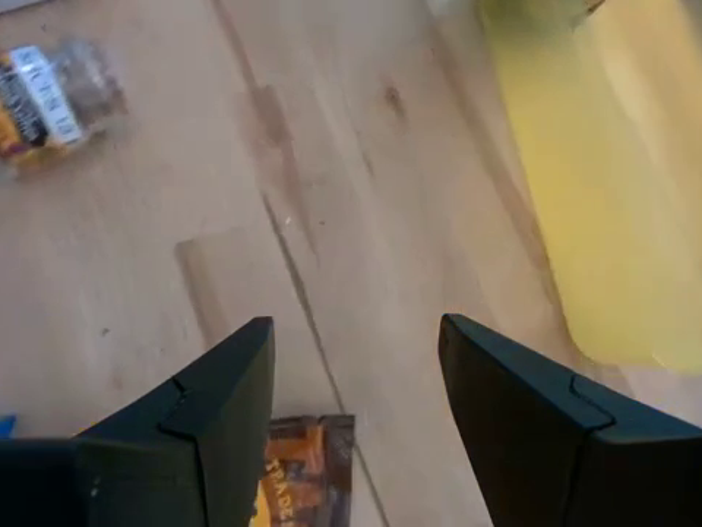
the depth at the small brown packet seen at 299,472? (Unit: millimetres) Roughly is fine. Write numbers in words. -> One hundred eighty-one millimetres.
Checking: how far is the point at 593,292 from the small brown packet seen at 299,472? (Unit: millimetres) Roughly is fine. Write numbers in words. -> One hundred fifty-three millimetres.
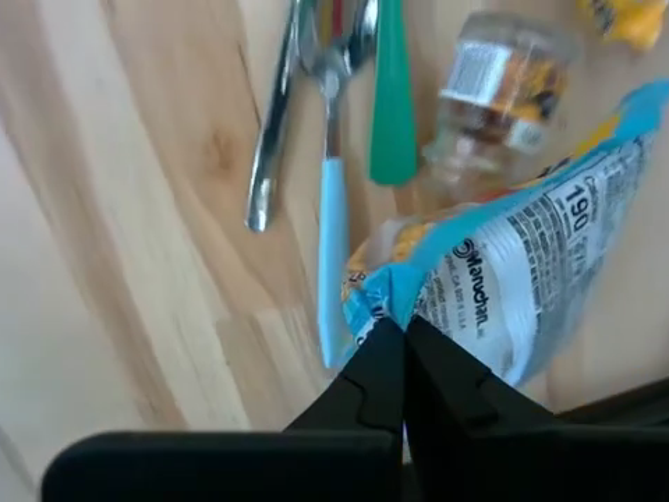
the depth at the point at 383,109? (Unit: millimetres) Roughly is fine. Write numbers in words. -> One hundred sixty-six millimetres.
Checking: how far is the blue bag seen at 541,280 from the point at 383,109? (Unit: millimetres) Roughly is fine. Write numbers in words. -> Eighty-four millimetres.
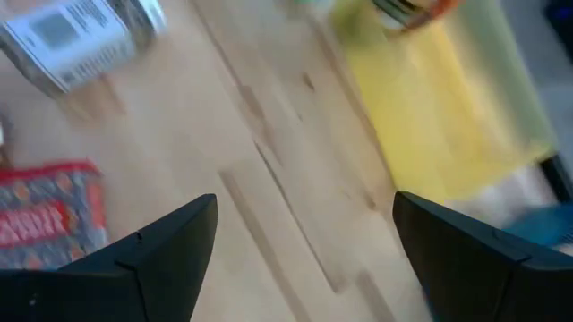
the depth at the small white-labelled jar seen at 85,32? (Unit: millimetres) Roughly is fine. Write numbers in words. -> Two hundred seven millimetres.
Checking: how far is the small white-labelled jar seen at 85,32 from the red patterned tin seen at 40,223? (Unit: millimetres) Roughly is fine. Write numbers in words. -> One hundred thirty-four millimetres.
